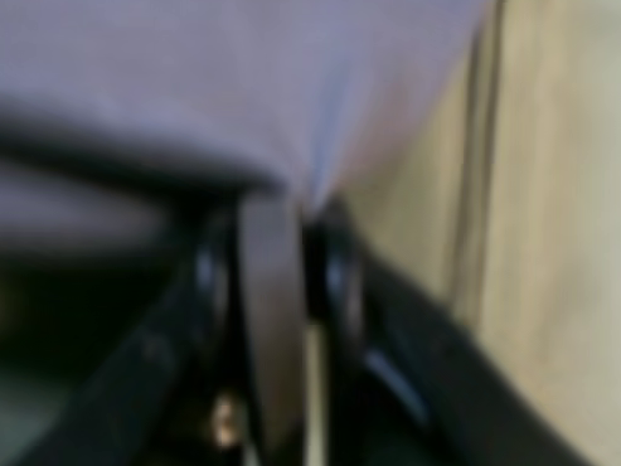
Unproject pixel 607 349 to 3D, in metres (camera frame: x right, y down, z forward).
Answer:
(0.071, 0.028, 0.165)

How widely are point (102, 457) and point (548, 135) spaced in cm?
14.6

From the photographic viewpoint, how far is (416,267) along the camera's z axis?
0.17 m

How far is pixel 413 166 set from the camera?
17.3 cm

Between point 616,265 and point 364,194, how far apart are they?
6.4 cm

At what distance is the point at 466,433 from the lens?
0.07m

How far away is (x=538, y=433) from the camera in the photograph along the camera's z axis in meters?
0.07

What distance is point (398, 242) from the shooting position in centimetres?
16.9

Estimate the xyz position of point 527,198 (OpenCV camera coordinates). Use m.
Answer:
(0.054, -0.008, 0.173)

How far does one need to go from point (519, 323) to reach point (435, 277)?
23 millimetres

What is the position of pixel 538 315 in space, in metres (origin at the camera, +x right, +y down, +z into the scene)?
(0.055, 0.020, 0.166)

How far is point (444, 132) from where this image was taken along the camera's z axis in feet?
0.58

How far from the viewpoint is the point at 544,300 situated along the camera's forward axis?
167 millimetres

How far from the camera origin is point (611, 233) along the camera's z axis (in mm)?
172

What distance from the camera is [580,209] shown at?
0.17m
